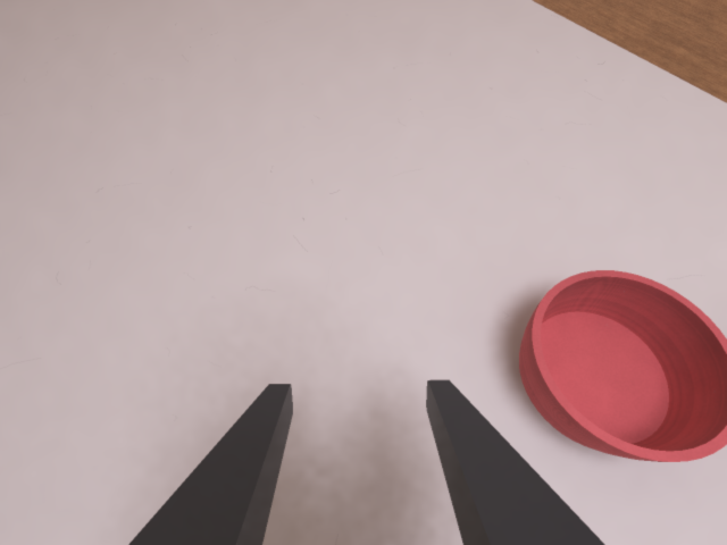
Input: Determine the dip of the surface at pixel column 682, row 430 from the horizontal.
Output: roughly 81°
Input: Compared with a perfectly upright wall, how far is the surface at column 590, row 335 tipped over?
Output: roughly 90°
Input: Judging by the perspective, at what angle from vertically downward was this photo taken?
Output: roughly 30°
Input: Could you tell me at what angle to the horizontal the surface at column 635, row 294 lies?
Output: roughly 85°
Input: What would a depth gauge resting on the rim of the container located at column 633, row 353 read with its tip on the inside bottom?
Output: roughly 28 mm
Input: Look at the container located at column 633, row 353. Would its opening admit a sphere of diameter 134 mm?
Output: nope
